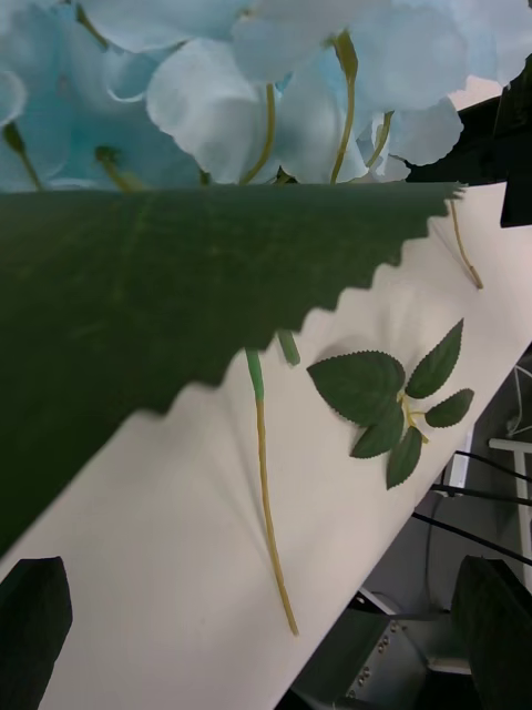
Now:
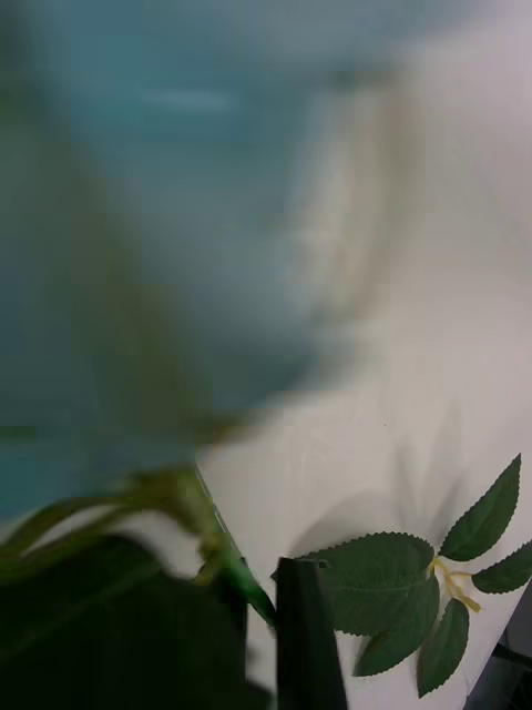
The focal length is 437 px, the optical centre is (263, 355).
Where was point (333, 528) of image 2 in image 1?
[341, 350]
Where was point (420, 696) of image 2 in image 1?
[387, 488]
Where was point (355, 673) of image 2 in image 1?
[351, 454]
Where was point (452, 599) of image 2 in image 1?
[411, 426]
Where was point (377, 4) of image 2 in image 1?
out of view
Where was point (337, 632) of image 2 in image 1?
[342, 418]
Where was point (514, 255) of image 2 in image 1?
[463, 199]
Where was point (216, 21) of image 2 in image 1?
out of view
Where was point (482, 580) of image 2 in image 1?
[432, 416]
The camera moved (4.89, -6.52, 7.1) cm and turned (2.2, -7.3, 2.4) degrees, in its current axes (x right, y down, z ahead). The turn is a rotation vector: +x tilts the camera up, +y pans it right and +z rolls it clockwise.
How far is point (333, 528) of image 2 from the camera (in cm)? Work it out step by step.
Match in image 1: (341, 350)
Lens distortion: small
Corrected for the turn = (341, 350) rotated by (-2.2, 7.3, -2.4) degrees = (400, 362)
Disparity in y = 362 − 528 = -166 px
Pixels from centre = 362 − 355 = 7 px
Depth = (focal length × move down − pixels from centre × move ahead) ÷ disparity = (437 × (-6.52) − 7 × 7.1) ÷ (-166) = (-2849.24 − 49.7) ÷ (-166) = -2898.94 ÷ (-166) = 17.5 cm
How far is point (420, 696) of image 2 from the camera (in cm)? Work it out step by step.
Match in image 1: (387, 488)
Lens distortion: too large to triangulate
Depth by eye ≈ 20.2 cm
